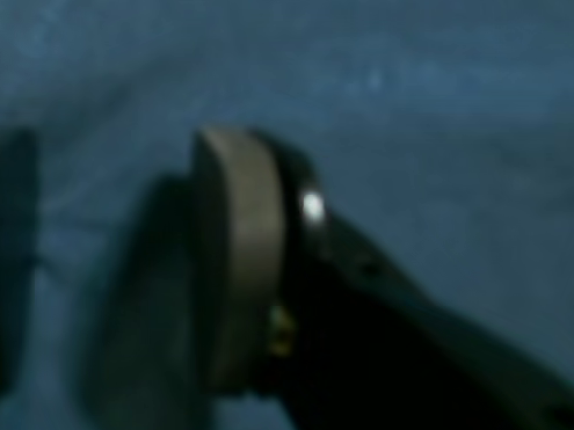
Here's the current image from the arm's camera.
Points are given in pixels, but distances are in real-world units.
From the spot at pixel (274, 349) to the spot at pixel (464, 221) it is 6 centimetres.
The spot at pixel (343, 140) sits 13 centimetres from the camera.
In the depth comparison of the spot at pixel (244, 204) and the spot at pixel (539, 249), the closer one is the spot at pixel (244, 204).
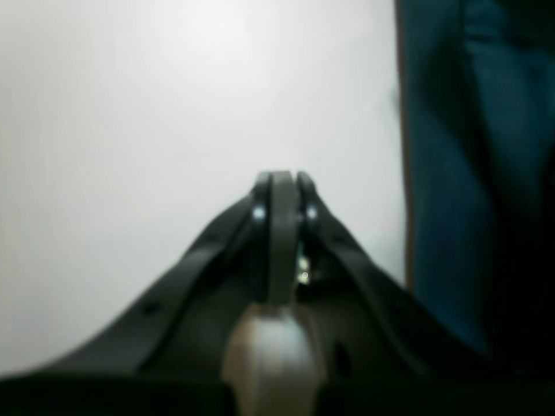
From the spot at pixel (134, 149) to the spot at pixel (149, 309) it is 7 centimetres.
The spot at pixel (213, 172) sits 12 centimetres from the camera.
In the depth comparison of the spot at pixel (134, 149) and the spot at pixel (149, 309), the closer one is the spot at pixel (149, 309).
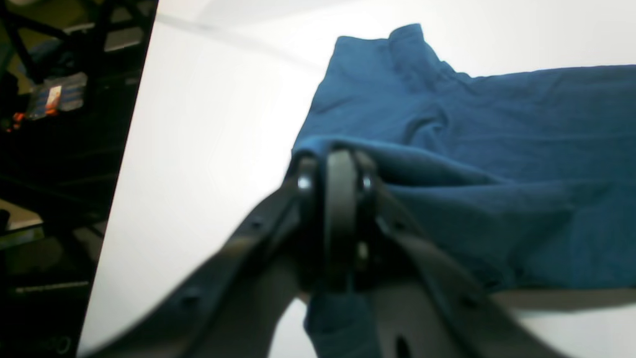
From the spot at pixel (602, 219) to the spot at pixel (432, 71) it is 22 centimetres.
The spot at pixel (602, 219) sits 24 centimetres from the camera.
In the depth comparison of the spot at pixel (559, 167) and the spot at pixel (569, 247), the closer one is the spot at pixel (569, 247).
